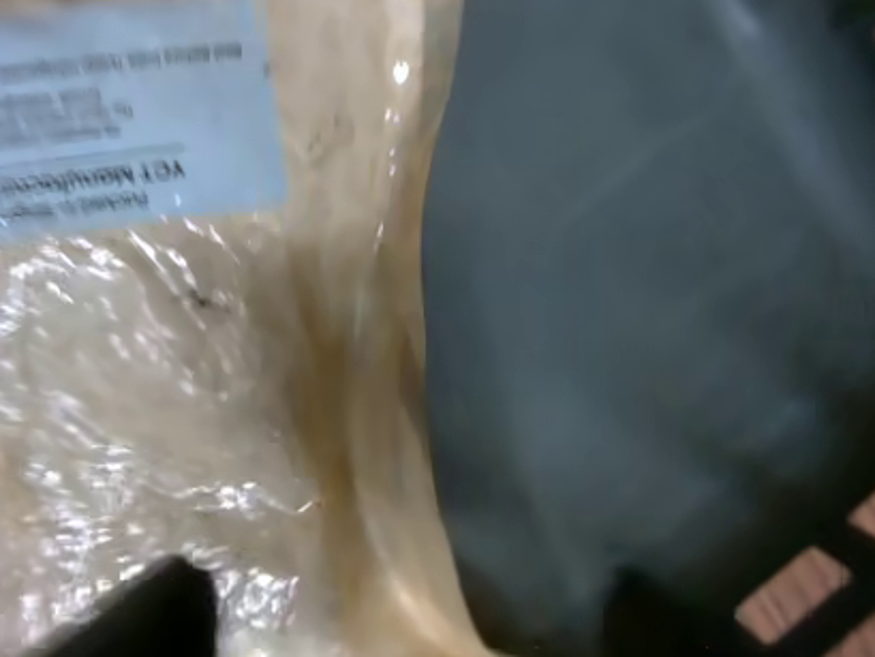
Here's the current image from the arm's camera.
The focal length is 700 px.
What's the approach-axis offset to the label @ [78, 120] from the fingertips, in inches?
3.4 inches.
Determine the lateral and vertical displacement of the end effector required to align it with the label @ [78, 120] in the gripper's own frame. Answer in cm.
You'd move 6.9 centimetres left and 5.1 centimetres up.
